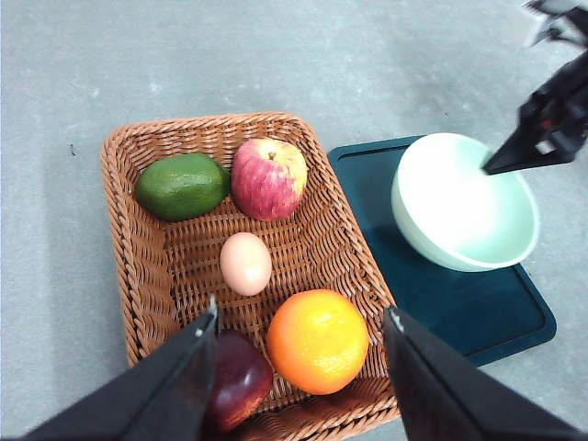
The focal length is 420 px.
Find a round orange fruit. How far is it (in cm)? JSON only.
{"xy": [317, 334], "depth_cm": 30.2}
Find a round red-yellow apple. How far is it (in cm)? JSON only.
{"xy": [268, 175], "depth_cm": 35.9}
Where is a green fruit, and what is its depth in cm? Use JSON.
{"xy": [180, 187], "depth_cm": 35.8}
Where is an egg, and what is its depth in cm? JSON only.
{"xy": [245, 261], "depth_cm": 34.5}
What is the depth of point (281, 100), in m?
0.528
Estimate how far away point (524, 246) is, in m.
0.375
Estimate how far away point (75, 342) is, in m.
0.334
